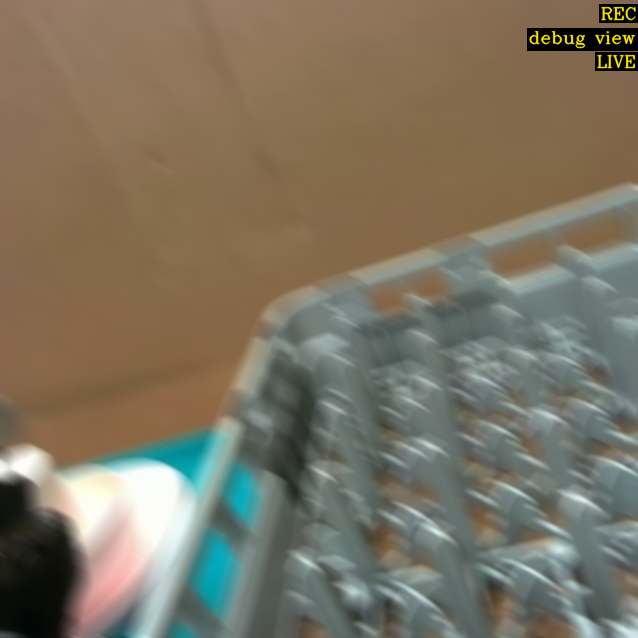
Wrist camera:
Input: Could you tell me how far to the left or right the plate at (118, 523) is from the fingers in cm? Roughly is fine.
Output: 16 centimeters left
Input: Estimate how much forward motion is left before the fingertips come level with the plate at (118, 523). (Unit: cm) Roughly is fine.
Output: about 23 centimeters
